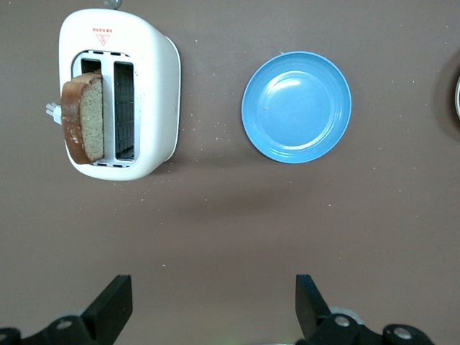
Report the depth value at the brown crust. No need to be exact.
30 cm

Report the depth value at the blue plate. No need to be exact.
52 cm

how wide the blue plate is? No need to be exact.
20 cm

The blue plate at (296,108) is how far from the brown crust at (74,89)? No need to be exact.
36 cm

